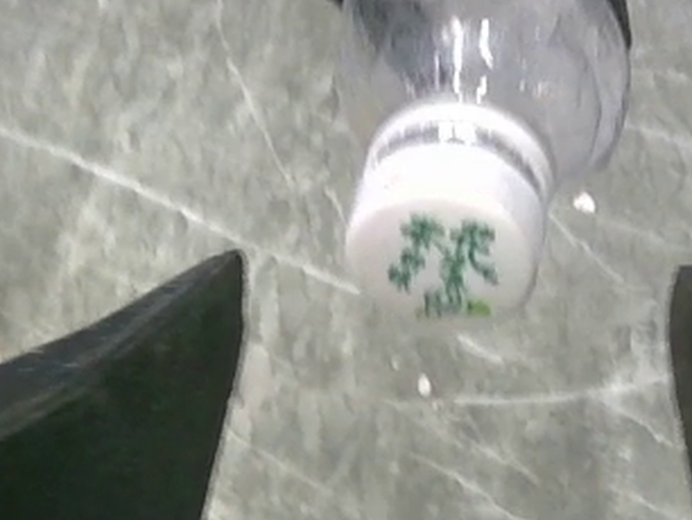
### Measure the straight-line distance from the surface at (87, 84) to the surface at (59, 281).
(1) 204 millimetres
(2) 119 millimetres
2

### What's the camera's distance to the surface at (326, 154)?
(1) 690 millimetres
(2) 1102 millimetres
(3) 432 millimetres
3

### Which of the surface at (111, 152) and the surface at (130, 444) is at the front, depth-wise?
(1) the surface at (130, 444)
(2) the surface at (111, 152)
1

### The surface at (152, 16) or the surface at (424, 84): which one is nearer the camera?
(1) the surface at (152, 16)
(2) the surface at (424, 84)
2

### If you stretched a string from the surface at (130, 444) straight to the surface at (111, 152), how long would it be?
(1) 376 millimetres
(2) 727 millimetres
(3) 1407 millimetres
1

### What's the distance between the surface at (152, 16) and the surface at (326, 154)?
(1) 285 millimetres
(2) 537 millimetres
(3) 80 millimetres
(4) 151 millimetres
4

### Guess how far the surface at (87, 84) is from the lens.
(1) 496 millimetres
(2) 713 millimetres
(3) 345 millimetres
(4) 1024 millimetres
1

